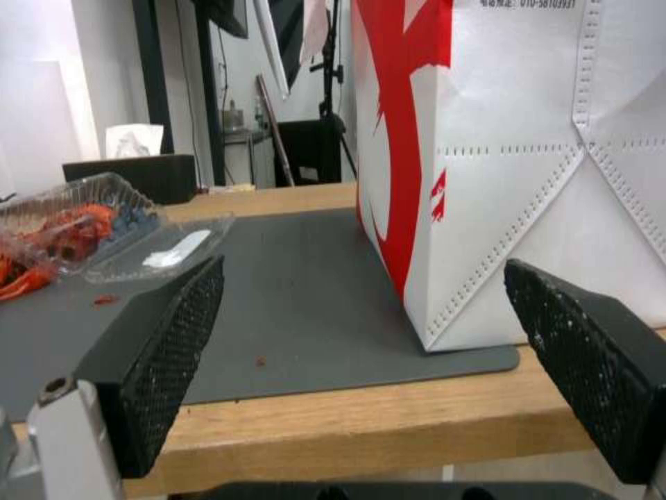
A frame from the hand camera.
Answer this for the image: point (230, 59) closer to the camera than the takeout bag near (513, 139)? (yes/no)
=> No.
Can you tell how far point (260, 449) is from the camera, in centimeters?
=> 18.6 cm.
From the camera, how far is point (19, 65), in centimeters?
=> 69.6 cm.
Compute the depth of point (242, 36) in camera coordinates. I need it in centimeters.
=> 155.7 cm.
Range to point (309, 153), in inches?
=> 107.8 in.
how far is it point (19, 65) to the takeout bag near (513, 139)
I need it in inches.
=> 37.0 in.
